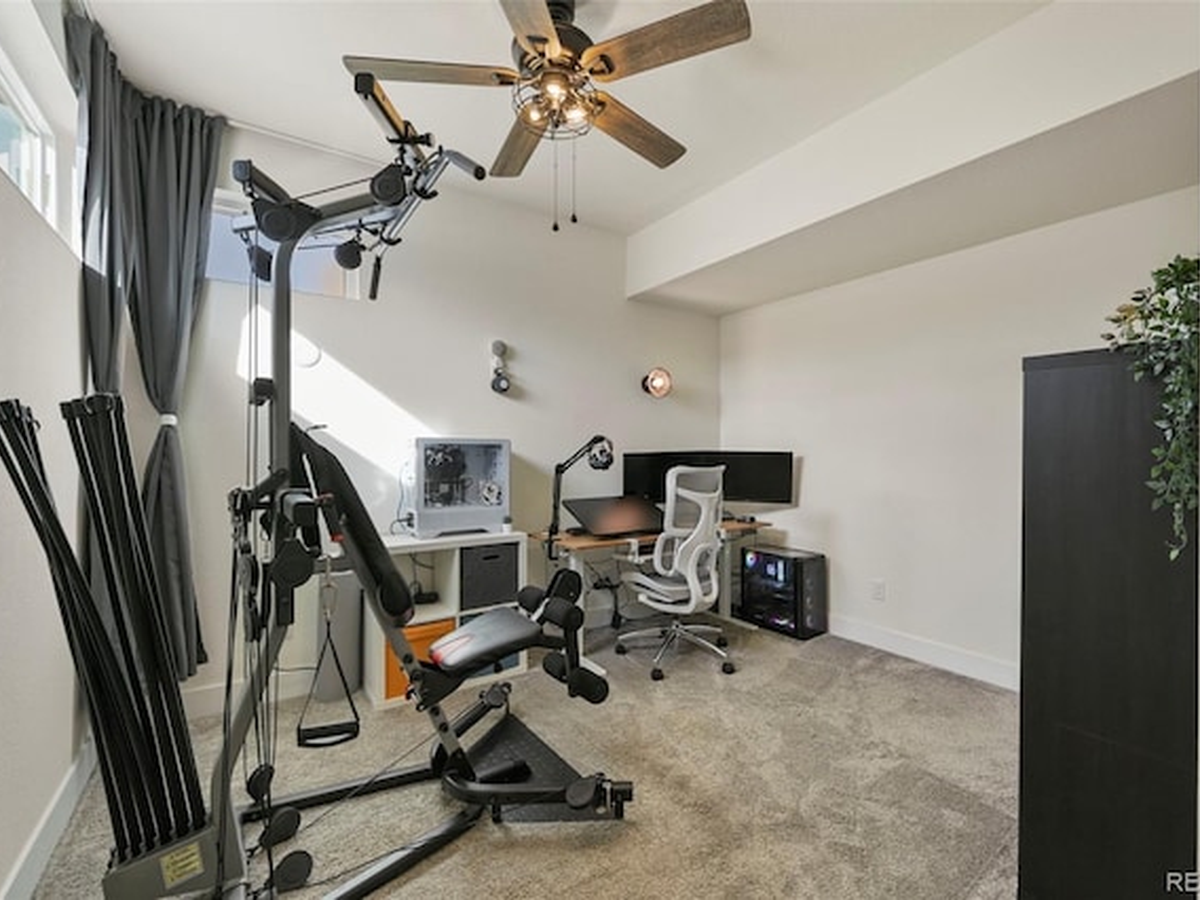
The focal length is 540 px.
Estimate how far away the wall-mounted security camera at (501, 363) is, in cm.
359.8
